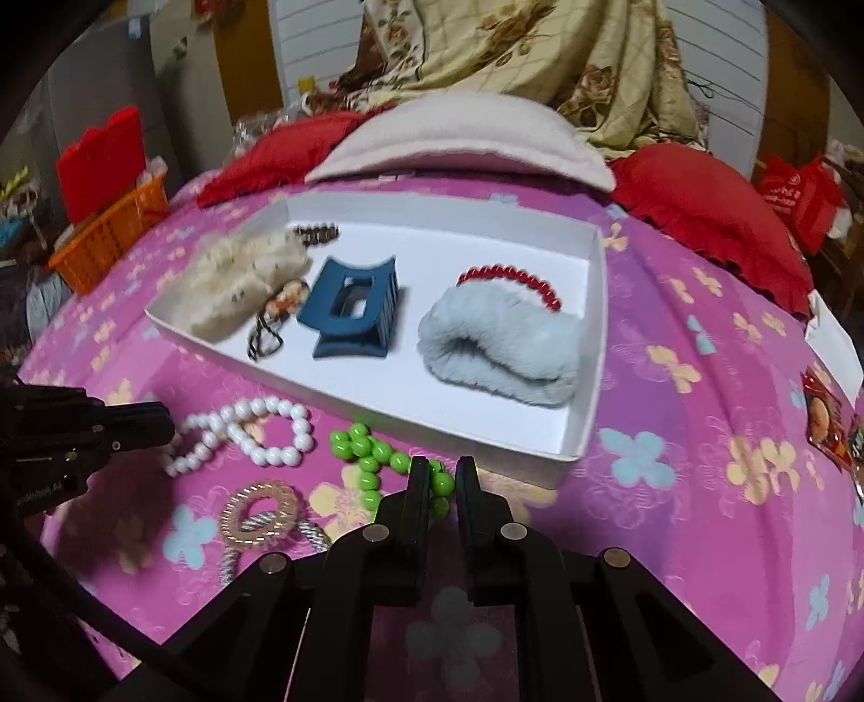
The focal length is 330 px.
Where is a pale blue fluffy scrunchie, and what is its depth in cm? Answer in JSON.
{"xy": [484, 337], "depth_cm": 14.6}
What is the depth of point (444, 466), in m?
0.145
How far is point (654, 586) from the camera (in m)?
0.052
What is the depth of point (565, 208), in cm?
31.9
